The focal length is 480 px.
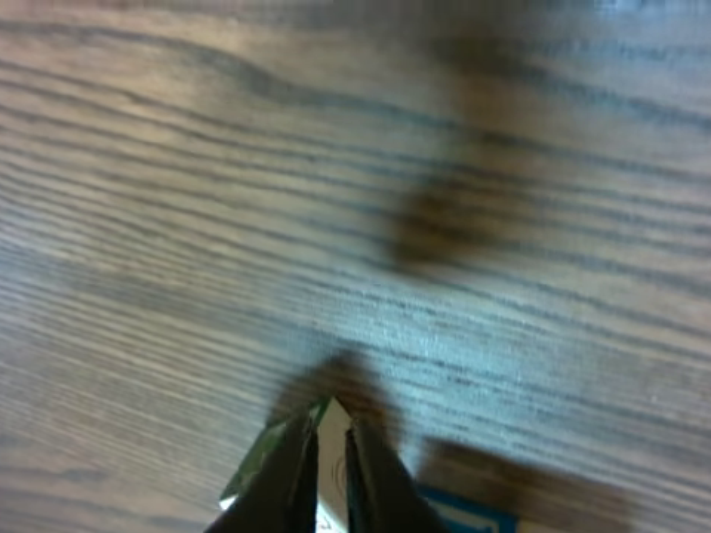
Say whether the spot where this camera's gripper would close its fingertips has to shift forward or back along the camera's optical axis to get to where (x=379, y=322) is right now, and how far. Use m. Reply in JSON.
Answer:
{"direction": "forward", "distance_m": 0.030}

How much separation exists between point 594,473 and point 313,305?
0.277 feet

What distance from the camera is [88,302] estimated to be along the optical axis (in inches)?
5.84

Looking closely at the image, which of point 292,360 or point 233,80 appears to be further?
point 292,360

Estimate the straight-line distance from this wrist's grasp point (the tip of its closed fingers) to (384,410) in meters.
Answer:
0.043

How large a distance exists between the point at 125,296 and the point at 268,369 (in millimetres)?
50

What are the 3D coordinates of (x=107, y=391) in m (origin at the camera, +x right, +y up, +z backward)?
(-0.087, -0.044, -0.163)

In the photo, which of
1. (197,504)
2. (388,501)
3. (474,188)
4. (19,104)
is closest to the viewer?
(388,501)

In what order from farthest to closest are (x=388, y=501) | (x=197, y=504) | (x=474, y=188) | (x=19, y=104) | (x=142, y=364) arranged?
(x=197, y=504) → (x=142, y=364) → (x=19, y=104) → (x=474, y=188) → (x=388, y=501)

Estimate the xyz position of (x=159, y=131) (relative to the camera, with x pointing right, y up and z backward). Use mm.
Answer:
(-50, 34, -119)

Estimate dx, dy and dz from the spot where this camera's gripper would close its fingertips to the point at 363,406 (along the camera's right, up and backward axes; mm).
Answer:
(8, -5, -42)

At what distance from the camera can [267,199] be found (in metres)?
0.119

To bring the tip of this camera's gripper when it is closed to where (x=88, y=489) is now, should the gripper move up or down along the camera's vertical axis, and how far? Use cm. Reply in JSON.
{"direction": "down", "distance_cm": 5.7}

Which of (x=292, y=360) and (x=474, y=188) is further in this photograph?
(x=292, y=360)

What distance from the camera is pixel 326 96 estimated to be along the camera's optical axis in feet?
0.346

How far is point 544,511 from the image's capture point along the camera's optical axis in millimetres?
135

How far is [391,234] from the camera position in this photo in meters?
0.114

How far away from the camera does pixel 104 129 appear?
122 millimetres

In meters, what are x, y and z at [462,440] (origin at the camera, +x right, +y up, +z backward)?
(0.029, -0.047, -0.133)

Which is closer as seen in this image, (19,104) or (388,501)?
(388,501)

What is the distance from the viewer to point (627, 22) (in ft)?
0.287

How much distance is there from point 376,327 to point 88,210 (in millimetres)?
89

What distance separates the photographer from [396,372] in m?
0.129

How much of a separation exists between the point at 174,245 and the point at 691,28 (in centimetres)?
12.3

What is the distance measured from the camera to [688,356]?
0.108 m

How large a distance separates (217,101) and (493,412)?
0.342 ft

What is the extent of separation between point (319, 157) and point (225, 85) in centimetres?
2.8
